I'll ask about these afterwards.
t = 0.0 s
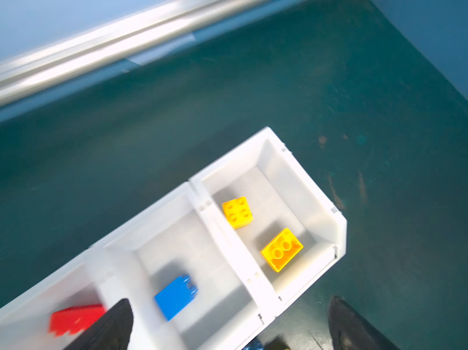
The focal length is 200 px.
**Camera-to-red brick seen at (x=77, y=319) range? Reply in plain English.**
I'd say 21.4 cm.

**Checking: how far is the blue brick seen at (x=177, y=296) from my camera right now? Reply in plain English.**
22.1 cm.

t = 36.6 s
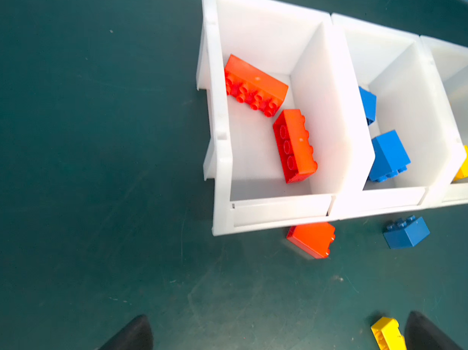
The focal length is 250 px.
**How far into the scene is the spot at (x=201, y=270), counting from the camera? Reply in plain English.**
It's 22.1 cm away.

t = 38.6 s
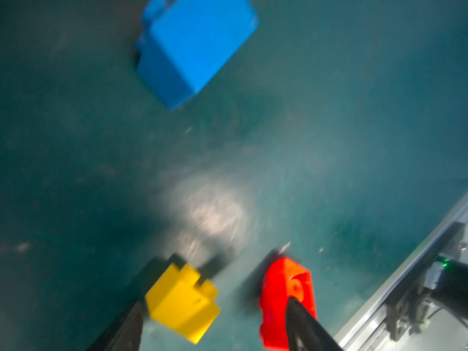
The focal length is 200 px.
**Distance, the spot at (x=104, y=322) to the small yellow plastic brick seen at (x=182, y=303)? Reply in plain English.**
3.8 cm or so.

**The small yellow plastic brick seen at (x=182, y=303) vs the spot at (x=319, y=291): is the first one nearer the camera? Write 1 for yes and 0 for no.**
1

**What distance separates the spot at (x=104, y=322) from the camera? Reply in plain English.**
Somewhere near 8.2 cm.

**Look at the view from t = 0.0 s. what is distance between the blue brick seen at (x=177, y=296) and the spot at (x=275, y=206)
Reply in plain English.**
Around 17.5 cm.

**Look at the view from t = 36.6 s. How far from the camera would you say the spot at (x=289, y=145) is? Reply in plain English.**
It's about 24.1 cm away.

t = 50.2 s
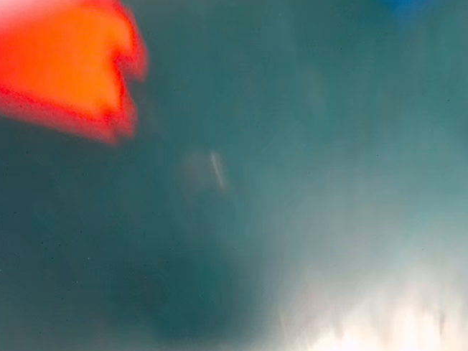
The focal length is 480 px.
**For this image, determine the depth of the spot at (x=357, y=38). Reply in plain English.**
Its depth is about 16.2 cm.

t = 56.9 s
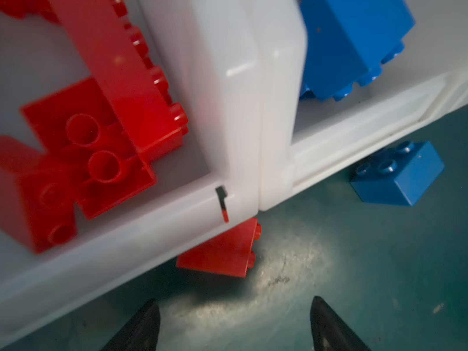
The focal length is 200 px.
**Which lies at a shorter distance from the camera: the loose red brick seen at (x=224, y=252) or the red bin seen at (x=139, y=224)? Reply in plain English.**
The nearer one is the red bin.

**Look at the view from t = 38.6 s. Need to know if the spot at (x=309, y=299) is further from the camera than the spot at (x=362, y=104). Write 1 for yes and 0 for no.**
0

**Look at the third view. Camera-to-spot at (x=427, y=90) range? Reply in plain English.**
It's 21.5 cm away.

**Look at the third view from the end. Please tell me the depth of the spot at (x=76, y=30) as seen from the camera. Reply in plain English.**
The depth is 6.7 cm.

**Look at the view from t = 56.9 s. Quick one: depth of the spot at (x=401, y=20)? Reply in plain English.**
8.2 cm.

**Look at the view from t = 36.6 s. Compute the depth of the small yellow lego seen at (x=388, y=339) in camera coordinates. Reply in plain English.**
22.1 cm from the camera.

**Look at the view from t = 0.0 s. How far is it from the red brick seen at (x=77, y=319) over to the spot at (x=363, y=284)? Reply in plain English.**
It's about 36.9 cm.

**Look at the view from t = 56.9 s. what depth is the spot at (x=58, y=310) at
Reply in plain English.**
Roughly 6.9 cm.

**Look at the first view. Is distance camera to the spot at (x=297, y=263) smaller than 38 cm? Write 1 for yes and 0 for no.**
1

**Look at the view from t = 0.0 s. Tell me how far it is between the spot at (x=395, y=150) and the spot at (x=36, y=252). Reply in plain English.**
Roughly 57.5 cm.

